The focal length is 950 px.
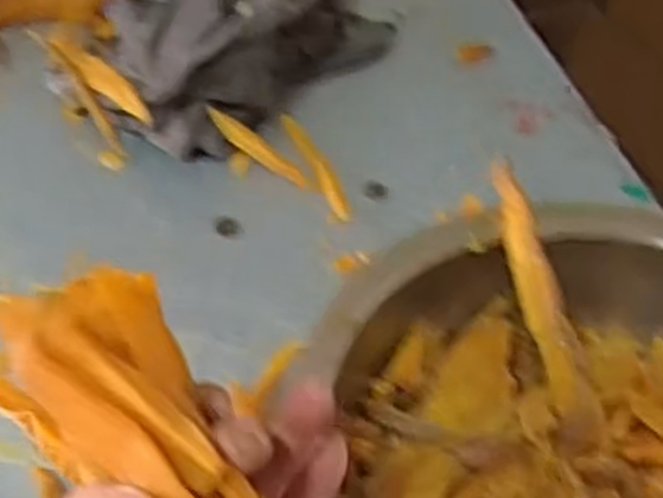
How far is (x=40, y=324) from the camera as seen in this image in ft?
0.93

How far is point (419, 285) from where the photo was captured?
1.646ft

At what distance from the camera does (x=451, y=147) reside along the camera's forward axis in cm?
61.8

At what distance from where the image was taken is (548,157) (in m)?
0.63

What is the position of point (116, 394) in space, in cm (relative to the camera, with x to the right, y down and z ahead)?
(-6.6, 4.4, 28.2)

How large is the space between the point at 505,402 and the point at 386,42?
306mm

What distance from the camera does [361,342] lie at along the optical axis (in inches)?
18.90

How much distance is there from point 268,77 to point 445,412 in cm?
24.8

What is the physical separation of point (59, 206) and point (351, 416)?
0.21 metres

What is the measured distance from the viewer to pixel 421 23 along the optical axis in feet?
2.24

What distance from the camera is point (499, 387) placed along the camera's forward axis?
46.4 centimetres

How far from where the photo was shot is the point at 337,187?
1.920ft

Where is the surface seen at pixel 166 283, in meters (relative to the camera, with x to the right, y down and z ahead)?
(-0.094, 0.020, 0.533)

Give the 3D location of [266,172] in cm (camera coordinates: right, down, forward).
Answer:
(-4.1, -4.5, 58.2)

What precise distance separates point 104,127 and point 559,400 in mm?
311

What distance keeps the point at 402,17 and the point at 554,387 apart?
1.051 ft

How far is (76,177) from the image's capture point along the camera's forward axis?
557mm
